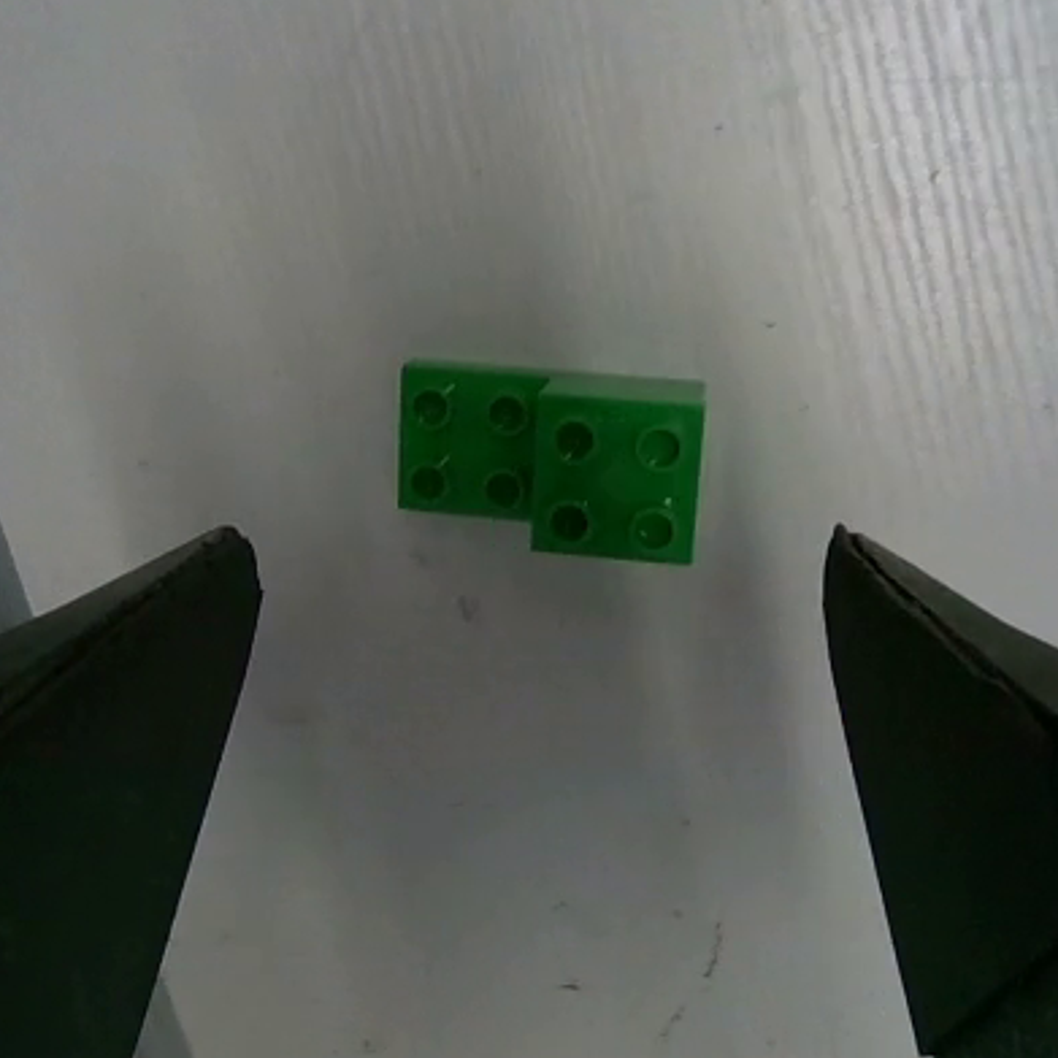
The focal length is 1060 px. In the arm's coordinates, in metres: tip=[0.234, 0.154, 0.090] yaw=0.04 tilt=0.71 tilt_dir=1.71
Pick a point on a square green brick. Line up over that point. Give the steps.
Square green brick: at (621, 437)
Going straight down, the gripper lands at: (573, 478)
Offset right in the picture ≈ 0.009 m
Offset up in the picture ≈ 0.008 m
Picture right, in the arm's axes = (cos(yaw), sin(yaw)) = (cos(0.04), sin(0.04)) = (0.999, 0.040)
Picture up, in the arm's axes = (-sin(yaw), cos(yaw)) = (-0.040, 0.999)
Move = offset right × picture right + offset up × picture up = 0.009 × (0.999, 0.040) + 0.008 × (-0.040, 0.999) = (0.009, 0.008) m
Target = tip + move = (0.234, 0.154) + (0.009, 0.008) = (0.243, 0.162) m
Length of the move = √(0.009² + 0.008²) = 0.012 m
Lined up before the move (within 0.02 m)? 0.012 < 0.02, so yes
